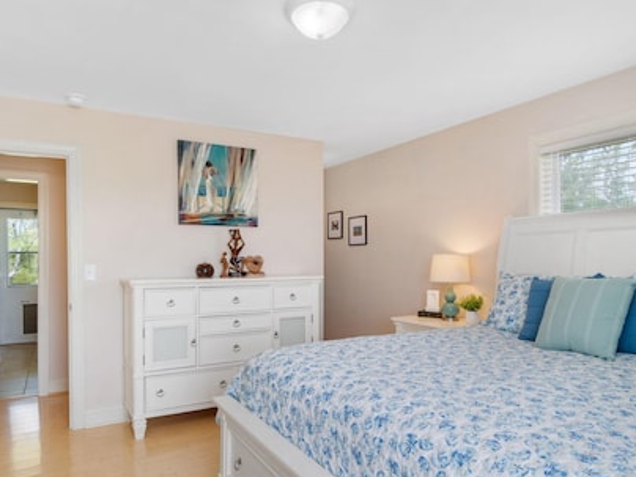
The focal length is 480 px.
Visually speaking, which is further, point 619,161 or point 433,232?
point 433,232

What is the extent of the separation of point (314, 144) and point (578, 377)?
3.33 m

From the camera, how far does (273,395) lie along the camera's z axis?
6.74ft

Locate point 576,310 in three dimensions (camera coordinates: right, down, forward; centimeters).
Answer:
(126, 35, 228)

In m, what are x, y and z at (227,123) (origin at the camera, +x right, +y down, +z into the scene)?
(-0.76, -0.96, 4.05)

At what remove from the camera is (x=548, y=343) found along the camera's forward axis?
231 centimetres

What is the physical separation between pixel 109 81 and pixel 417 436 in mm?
2864

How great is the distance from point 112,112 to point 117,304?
4.83ft

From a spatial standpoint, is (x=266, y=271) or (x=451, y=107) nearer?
(x=451, y=107)

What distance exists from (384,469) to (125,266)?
2943mm

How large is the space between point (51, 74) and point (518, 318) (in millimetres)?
3209

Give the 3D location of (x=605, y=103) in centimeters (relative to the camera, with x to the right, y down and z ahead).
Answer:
(184, -86, 303)

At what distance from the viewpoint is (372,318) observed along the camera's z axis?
203 inches

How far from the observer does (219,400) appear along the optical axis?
2429 millimetres

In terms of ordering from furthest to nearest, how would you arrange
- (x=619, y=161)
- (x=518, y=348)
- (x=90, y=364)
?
(x=90, y=364), (x=619, y=161), (x=518, y=348)

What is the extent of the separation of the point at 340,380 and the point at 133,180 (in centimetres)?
269

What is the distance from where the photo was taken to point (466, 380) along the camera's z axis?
171 centimetres

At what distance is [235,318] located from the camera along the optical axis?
12.0 ft

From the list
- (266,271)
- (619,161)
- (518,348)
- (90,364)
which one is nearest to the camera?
(518,348)

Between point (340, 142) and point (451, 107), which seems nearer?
point (451, 107)

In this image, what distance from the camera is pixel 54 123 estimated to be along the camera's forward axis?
11.5ft

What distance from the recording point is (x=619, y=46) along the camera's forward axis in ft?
8.54

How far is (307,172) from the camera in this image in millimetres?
4549
